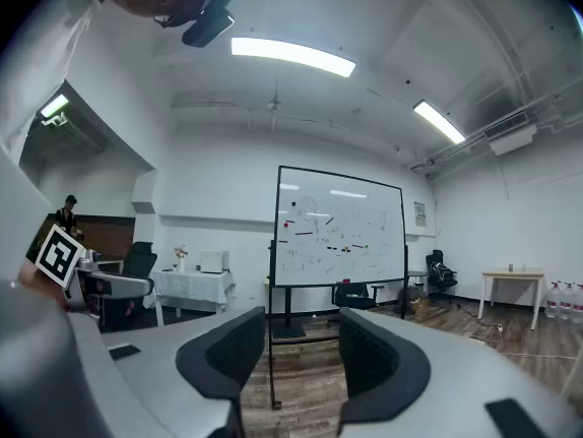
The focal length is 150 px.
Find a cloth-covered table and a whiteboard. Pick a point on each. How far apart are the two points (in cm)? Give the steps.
Cloth-covered table: at (193, 285), depth: about 150.4 cm
Whiteboard: at (339, 228), depth: about 123.3 cm
Gap across the image: about 166.7 cm
Depth gap = 150.4 - 123.3 = 27.1 cm
Distance = sqrt(gap across the image^2 + depth gap^2) = sqrt(166.7^2 + 27.1^2) = 168.9 cm
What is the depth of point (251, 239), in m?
2.310
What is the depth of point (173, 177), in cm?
203.0
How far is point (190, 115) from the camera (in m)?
1.947
